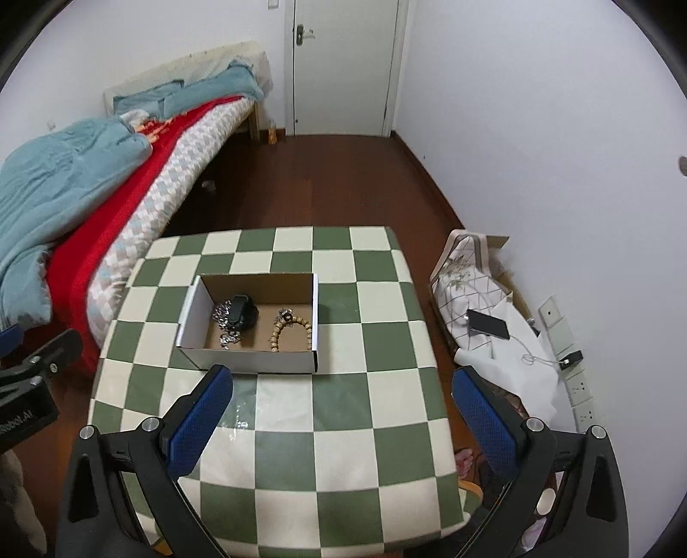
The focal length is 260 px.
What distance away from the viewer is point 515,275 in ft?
2.65

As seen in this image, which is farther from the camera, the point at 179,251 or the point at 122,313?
the point at 179,251

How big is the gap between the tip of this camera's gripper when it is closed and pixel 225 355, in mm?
216

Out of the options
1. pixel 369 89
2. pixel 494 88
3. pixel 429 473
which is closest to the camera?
pixel 429 473

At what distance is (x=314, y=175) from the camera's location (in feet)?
4.93

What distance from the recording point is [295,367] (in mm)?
322

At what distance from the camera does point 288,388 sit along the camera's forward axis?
0.33 meters

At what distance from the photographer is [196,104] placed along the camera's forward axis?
1203 mm

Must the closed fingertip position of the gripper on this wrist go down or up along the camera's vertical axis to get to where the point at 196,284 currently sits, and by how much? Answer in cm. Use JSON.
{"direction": "up", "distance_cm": 4.7}

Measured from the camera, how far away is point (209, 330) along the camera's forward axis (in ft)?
1.20

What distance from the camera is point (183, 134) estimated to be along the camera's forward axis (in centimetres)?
85.6

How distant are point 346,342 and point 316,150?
70.57 inches

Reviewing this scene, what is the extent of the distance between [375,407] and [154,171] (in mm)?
893

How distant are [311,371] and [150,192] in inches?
27.50

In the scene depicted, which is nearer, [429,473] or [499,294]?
[429,473]

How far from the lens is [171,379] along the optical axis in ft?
1.02

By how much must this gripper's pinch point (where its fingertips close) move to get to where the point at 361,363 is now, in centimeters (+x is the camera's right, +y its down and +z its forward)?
(2.6, 6.1, 22.4)

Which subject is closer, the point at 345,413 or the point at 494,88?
the point at 345,413

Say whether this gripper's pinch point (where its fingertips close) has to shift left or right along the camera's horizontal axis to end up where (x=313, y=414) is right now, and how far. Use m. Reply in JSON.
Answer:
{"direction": "left", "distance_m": 0.036}

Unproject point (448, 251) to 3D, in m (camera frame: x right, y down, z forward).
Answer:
(0.334, -0.127, 0.774)

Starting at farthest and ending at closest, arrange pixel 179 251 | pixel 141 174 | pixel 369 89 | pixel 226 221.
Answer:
pixel 369 89 > pixel 226 221 > pixel 141 174 > pixel 179 251

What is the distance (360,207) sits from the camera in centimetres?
132.3

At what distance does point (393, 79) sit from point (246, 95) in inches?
45.87

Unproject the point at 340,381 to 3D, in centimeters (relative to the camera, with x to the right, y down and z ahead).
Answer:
(-0.2, 11.8, 33.6)

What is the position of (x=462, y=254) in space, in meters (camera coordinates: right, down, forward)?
(0.373, -0.116, 0.752)

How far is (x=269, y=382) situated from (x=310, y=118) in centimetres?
219.9

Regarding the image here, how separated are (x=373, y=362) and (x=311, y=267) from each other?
0.650 feet
